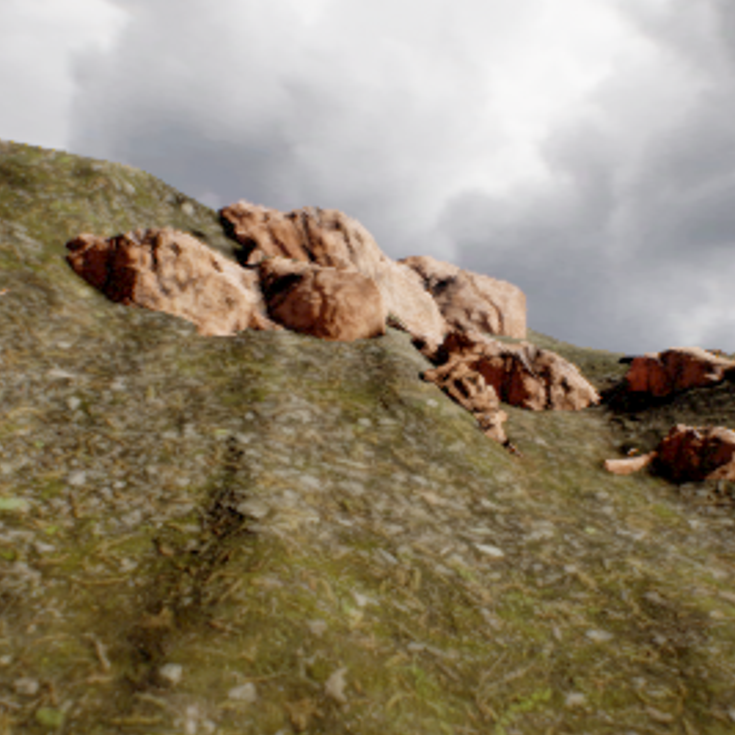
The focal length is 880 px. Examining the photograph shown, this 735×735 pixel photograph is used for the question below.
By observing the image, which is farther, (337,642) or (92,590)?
(92,590)

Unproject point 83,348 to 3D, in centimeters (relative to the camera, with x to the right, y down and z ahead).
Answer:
(-1814, -115, 5862)

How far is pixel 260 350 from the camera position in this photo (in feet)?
206

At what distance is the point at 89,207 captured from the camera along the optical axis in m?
82.0

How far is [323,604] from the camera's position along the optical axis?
1411 inches

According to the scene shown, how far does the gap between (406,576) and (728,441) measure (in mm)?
26331

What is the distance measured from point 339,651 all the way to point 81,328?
117ft

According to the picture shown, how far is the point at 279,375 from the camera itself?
5885 cm

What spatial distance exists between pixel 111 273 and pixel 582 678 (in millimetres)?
48957

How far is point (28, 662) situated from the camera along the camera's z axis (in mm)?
31943

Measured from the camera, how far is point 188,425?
1997 inches

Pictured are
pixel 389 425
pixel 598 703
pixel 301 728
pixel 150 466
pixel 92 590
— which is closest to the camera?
pixel 301 728

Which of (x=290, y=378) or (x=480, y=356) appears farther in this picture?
(x=480, y=356)

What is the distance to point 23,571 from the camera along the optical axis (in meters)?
37.2

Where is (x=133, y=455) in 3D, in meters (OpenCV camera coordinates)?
(-12.13, 4.71, 47.35)

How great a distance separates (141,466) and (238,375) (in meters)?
13.1

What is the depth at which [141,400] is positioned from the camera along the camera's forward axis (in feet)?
175

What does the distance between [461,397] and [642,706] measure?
1191 inches

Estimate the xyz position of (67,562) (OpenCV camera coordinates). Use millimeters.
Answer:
(-12457, 8272, 38009)

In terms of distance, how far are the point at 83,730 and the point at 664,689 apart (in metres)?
21.0

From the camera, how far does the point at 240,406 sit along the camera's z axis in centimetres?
5384

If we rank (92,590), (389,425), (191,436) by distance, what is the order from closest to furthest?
(92,590) → (191,436) → (389,425)
